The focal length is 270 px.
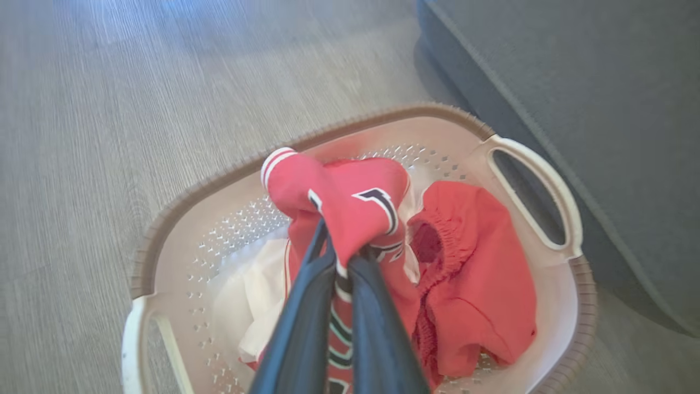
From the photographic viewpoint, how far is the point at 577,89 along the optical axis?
0.753 ft

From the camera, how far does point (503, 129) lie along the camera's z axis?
0.314m

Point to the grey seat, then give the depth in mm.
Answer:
(575, 82), 230 mm

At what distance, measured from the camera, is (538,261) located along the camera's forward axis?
221 mm

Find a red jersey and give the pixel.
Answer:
(350, 202)

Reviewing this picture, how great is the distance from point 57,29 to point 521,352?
717 millimetres

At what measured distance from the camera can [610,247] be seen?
0.822 feet

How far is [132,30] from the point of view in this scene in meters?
0.404

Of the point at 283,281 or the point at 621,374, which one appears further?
the point at 621,374

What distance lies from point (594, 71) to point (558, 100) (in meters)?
0.037

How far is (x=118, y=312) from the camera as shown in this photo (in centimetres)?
26.9

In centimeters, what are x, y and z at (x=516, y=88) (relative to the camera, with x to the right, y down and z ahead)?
(18.0, -10.7, 27.8)

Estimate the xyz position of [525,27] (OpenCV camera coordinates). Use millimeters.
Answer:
(172, -156, 248)

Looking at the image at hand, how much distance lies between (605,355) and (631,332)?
0.175ft

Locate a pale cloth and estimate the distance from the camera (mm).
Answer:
(256, 296), 229 mm

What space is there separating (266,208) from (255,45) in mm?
325

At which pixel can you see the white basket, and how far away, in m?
[180,202], 0.174 m

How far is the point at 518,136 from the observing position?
11.78 inches

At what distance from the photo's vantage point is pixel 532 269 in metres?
0.226

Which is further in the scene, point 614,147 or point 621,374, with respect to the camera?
point 621,374

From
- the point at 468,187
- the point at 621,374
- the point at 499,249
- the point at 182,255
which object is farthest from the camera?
the point at 621,374
